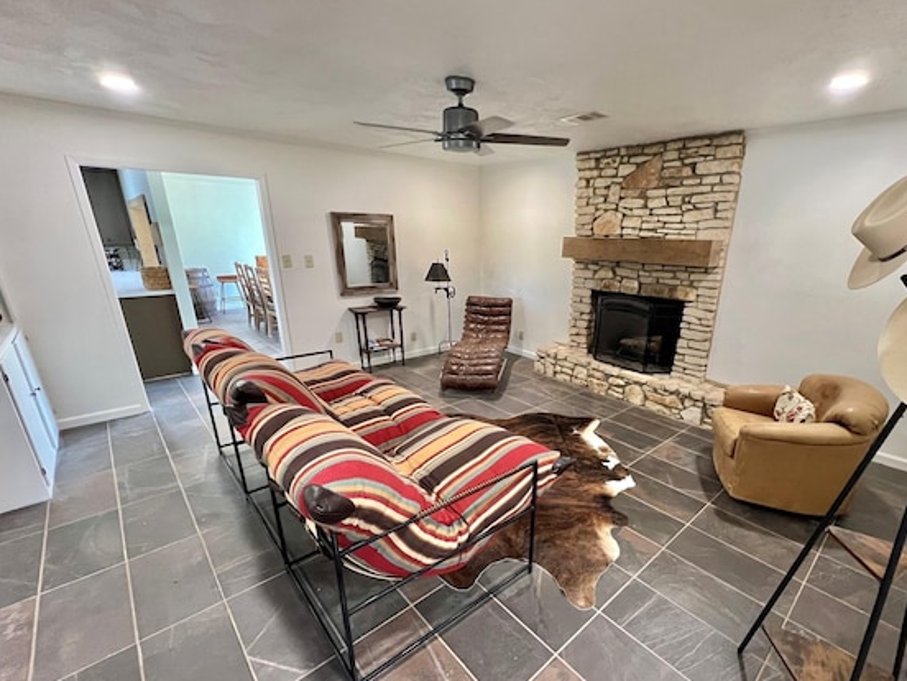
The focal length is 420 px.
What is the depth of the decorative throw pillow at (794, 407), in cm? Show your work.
Opposite edges: (772, 410), (815, 410)
Real size ~ 26.1 cm
Apparent size = 815 - 772 = 43 px
Depth = focal length * real size / apparent size = 420 * 26.1 / 43 = 254.9 cm
